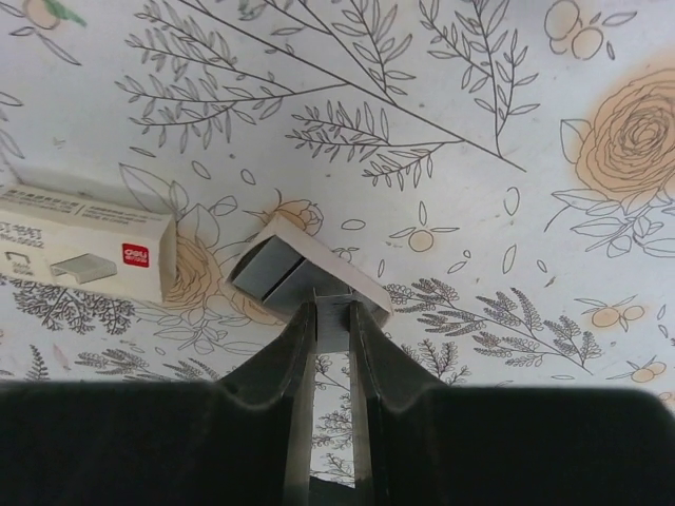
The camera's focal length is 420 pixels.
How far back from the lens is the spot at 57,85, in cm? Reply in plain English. Maybe 12.2 cm.
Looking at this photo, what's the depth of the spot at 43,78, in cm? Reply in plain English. It's about 12.1 cm away.
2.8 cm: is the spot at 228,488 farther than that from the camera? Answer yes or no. Yes
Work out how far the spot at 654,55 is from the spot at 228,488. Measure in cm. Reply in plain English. Somewhere around 14.8 cm.
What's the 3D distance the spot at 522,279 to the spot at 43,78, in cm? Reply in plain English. Best guess: 17.4 cm.
